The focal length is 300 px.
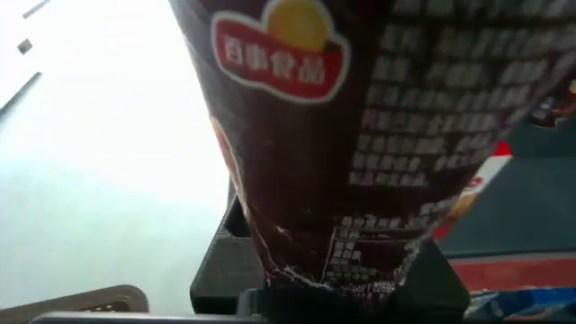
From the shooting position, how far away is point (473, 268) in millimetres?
339

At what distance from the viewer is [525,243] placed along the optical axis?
1.159 ft

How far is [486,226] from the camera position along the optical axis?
36.7 cm

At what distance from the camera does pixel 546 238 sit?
36.2 cm
